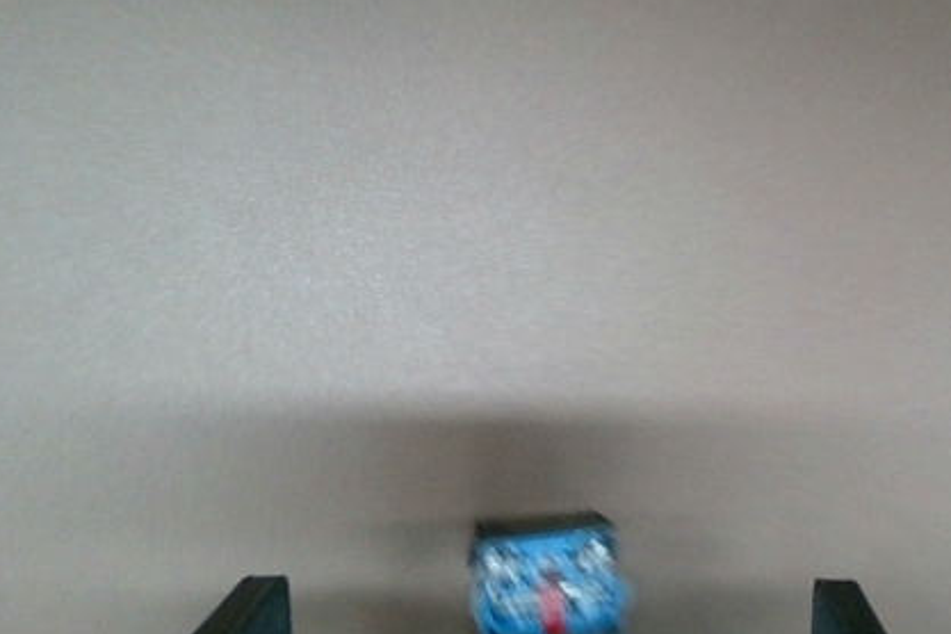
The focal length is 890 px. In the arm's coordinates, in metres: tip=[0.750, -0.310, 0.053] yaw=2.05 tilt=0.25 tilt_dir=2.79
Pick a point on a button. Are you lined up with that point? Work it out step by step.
Button: at (546, 610)
Where the gripper would land: (530, 542)
Offset right in the picture ≈ 0.003 m
Offset up in the picture ≈ -0.015 m
Picture right, in the arm's axes = (cos(yaw), sin(yaw)) = (cos(2.05), sin(2.05)) = (-0.461, 0.887)
Picture up, in the arm's axes = (-sin(yaw), cos(yaw)) = (-0.887, -0.461)
Move = offset right × picture right + offset up × picture up = 0.003 × (-0.461, 0.887) + (-0.015) × (-0.887, -0.461) = (0.012, 0.010) m
Target = tip + move = (0.750, -0.310) + (0.012, 0.010) = (0.762, -0.300) m
Length of the move = √(0.012² + 0.010²) = 0.016 m
Lined up (within 0.02 m)? 0.016 < 0.02, so yes
